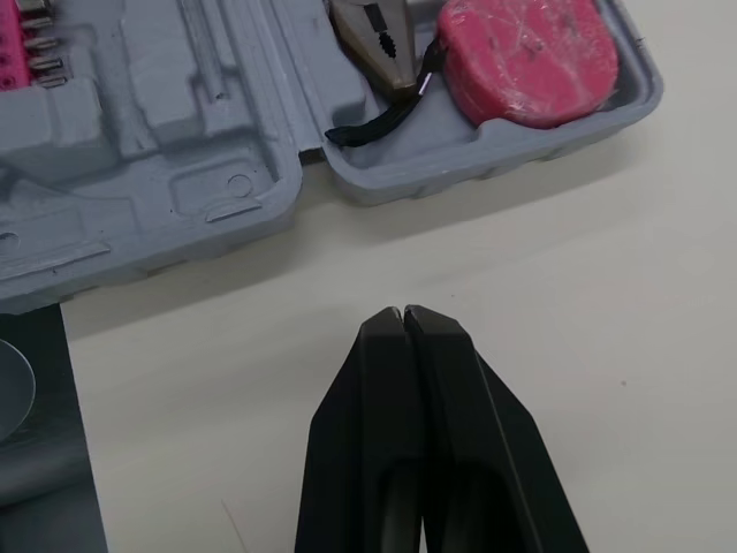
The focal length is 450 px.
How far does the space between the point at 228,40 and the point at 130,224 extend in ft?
0.21

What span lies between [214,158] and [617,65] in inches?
5.48

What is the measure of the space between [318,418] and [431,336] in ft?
0.07

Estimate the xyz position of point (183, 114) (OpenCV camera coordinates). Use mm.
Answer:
(-55, -50, 135)

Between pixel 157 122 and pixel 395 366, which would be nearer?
pixel 395 366

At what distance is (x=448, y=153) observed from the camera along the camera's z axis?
0.444 ft

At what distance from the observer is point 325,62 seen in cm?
14.5

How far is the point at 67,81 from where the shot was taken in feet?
0.45

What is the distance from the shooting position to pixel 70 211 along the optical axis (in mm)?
129

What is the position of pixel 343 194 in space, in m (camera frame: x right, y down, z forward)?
(-0.007, -0.027, 0.141)

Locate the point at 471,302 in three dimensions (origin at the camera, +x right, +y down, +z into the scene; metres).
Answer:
(0.032, 0.007, 0.140)

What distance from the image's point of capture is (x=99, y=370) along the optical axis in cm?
12.5

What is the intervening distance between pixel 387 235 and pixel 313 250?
2.4cm

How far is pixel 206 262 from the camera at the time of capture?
13.6cm

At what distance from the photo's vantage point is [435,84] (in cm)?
15.6

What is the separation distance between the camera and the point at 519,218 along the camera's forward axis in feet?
0.49

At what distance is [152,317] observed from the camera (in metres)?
0.13

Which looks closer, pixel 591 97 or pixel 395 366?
pixel 395 366

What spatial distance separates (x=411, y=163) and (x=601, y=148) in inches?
3.02

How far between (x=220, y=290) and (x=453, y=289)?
0.07m
